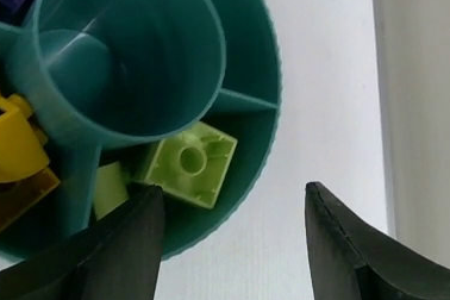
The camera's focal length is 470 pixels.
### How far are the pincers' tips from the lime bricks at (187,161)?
52 millimetres

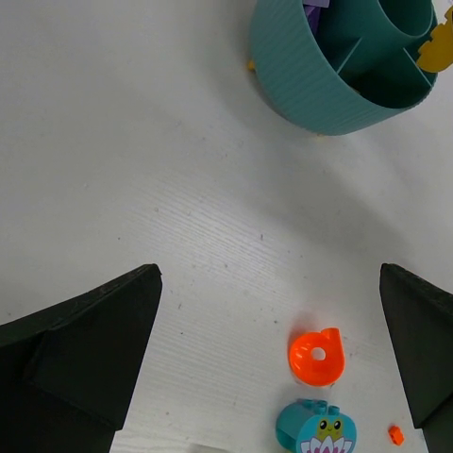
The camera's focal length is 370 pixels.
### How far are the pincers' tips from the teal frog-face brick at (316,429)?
205 millimetres

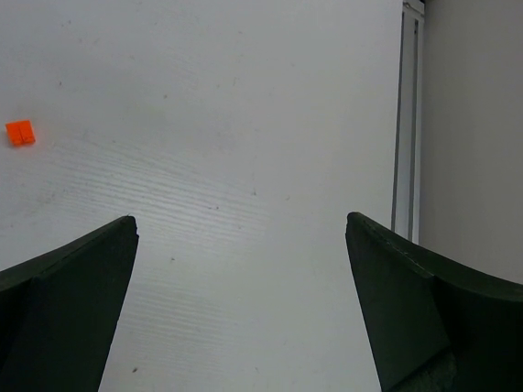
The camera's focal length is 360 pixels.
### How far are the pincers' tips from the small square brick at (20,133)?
208 millimetres

